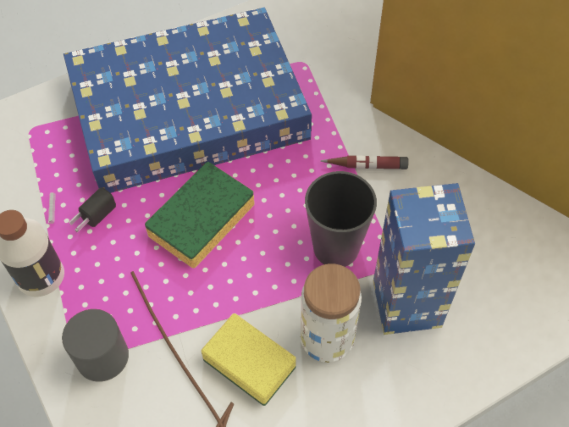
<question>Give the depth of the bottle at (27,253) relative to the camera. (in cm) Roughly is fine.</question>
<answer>86 cm</answer>
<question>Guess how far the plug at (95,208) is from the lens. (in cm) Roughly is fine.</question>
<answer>96 cm</answer>
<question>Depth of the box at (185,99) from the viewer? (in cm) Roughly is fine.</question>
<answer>101 cm</answer>
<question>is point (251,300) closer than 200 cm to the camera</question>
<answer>yes</answer>
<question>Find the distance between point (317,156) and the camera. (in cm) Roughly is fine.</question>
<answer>103 cm</answer>
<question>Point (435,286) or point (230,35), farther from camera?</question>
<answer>point (230,35)</answer>
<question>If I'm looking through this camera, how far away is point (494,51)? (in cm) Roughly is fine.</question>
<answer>86 cm</answer>
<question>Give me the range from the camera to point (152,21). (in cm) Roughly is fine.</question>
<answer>224 cm</answer>
